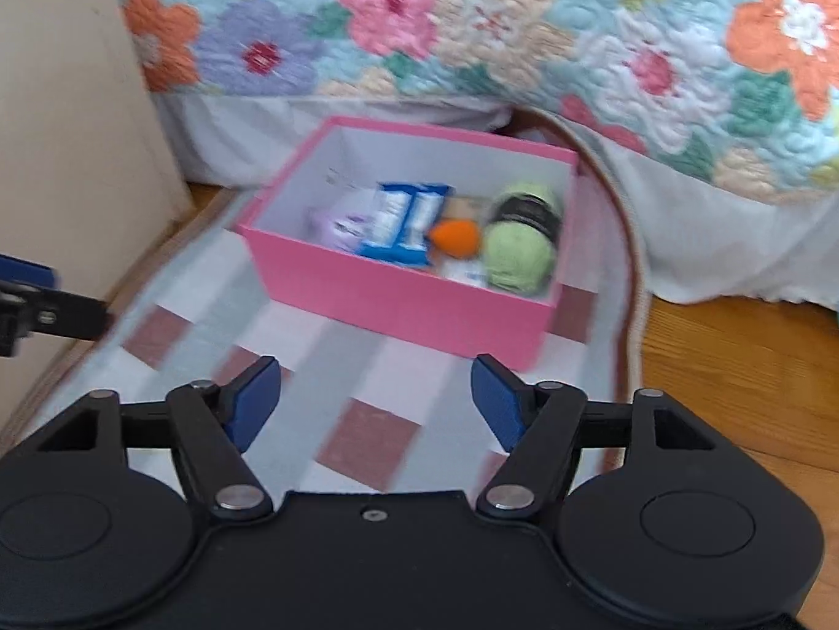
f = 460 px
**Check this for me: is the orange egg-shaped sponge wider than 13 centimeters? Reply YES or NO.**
NO

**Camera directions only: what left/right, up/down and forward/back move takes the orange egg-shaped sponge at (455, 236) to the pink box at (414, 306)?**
left 4.8 centimeters / down 6.3 centimeters / back 6.6 centimeters

